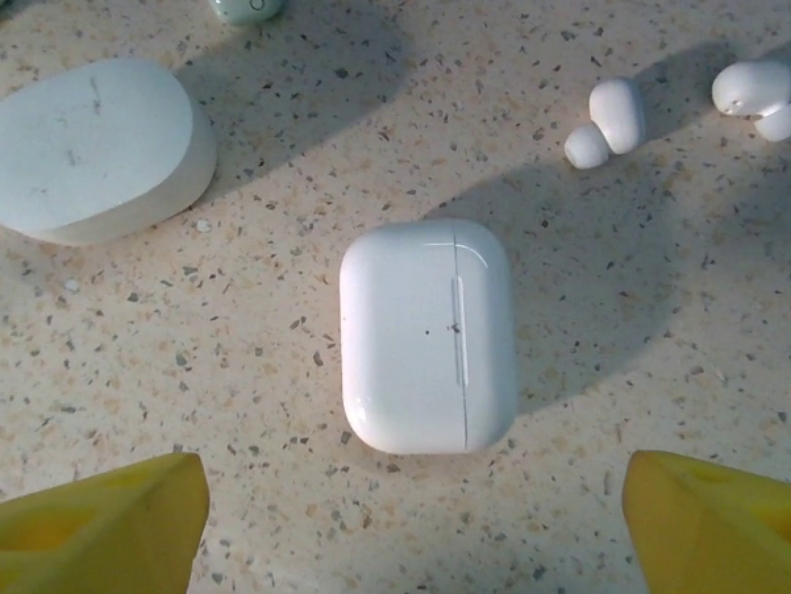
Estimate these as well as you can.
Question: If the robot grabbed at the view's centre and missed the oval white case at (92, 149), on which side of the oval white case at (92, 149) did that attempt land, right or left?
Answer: right

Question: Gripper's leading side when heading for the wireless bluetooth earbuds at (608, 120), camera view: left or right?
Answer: right

